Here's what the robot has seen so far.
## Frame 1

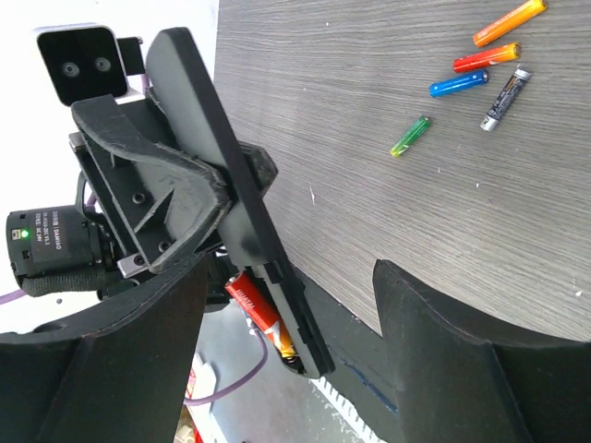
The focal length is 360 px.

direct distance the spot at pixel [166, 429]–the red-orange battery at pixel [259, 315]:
0.060 metres
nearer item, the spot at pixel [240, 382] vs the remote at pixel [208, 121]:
the remote at pixel [208, 121]
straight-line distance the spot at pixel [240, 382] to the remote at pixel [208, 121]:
0.359 metres
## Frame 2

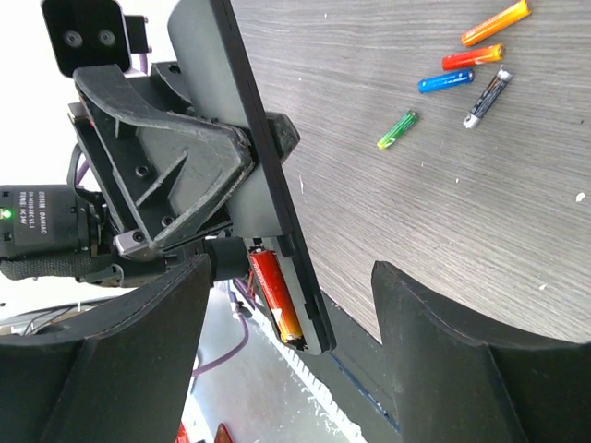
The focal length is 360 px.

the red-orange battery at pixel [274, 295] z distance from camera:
0.156 metres
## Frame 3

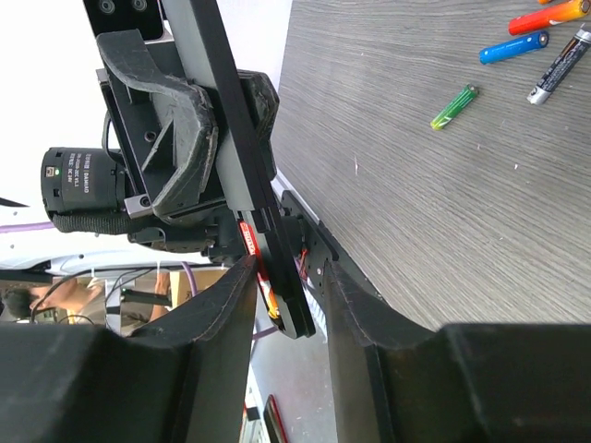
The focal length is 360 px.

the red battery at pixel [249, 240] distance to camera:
0.147 metres
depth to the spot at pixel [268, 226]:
0.131 metres
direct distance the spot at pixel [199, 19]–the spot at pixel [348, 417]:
0.121 metres
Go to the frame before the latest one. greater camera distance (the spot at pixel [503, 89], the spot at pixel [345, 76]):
the spot at pixel [345, 76]
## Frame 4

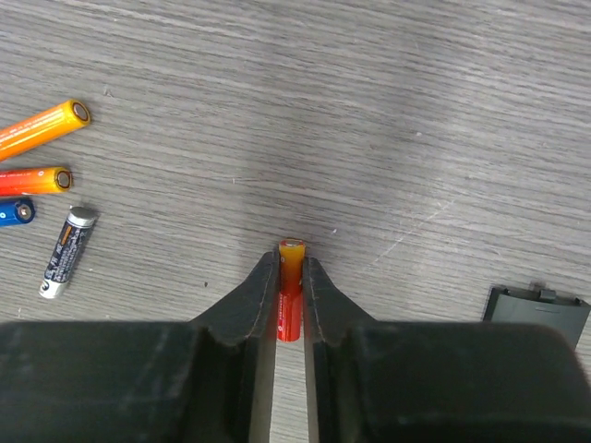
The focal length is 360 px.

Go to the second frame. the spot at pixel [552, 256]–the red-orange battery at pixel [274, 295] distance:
0.189 metres
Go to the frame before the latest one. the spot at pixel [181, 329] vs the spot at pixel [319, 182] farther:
the spot at pixel [319, 182]
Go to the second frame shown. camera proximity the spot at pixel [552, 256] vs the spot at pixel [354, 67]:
the spot at pixel [552, 256]
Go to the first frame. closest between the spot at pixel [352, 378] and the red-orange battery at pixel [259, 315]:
the red-orange battery at pixel [259, 315]
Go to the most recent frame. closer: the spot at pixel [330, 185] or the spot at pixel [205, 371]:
the spot at pixel [205, 371]
